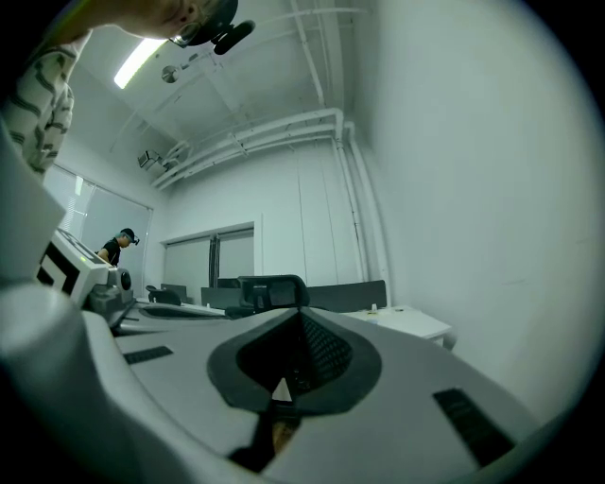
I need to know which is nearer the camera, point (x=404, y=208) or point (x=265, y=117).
Point (x=404, y=208) sits closer.

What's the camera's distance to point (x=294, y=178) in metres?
It's 1.62 m away.

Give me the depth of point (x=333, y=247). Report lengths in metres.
1.37 m, roughly.

